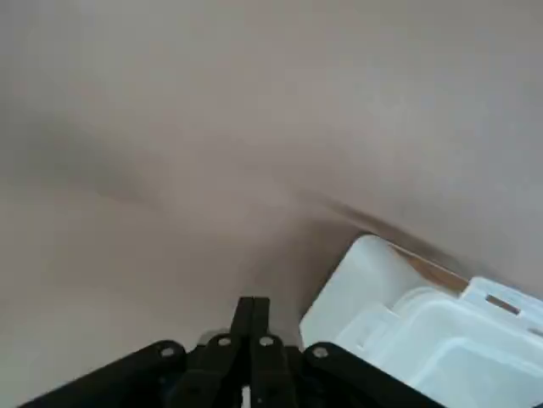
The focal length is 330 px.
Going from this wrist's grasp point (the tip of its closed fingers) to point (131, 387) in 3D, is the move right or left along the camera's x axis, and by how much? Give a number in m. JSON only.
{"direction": "left", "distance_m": 0.031}

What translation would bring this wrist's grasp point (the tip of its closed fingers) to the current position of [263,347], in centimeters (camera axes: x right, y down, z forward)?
(0.5, -0.6, -5.0)

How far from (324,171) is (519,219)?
0.728ft

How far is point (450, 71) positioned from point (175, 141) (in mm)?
237

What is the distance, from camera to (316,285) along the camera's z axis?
0.338 metres

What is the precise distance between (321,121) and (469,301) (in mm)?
173

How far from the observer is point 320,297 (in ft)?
1.078

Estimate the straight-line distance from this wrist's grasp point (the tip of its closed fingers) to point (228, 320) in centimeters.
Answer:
20.0

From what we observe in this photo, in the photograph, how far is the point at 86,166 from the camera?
266 millimetres

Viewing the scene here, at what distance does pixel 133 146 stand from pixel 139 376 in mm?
212

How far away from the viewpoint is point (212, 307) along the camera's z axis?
33.2 centimetres

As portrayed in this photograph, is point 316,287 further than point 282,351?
Yes

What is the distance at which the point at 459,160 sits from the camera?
1.006 feet

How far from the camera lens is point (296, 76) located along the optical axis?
0.856ft

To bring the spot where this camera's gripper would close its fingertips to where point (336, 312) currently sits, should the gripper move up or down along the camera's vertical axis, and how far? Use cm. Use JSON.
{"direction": "down", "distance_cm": 4.0}

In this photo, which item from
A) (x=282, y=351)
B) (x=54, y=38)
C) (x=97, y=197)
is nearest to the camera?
(x=282, y=351)

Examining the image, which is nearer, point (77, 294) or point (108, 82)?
point (108, 82)

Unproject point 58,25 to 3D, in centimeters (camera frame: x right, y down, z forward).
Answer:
(-15.0, -12.8, 22.8)

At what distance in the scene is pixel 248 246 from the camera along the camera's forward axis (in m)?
0.312

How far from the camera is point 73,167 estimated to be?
0.870ft

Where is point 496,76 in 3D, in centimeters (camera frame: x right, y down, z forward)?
(19.3, -11.4, 28.1)

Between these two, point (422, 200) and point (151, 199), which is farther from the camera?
point (422, 200)

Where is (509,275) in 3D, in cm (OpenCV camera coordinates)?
(26.7, 7.6, 36.8)

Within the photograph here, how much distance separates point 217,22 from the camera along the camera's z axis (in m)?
0.240

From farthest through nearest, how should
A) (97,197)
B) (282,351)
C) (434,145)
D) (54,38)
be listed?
(434,145), (97,197), (54,38), (282,351)

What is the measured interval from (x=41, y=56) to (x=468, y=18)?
326mm

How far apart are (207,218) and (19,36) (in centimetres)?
18.8
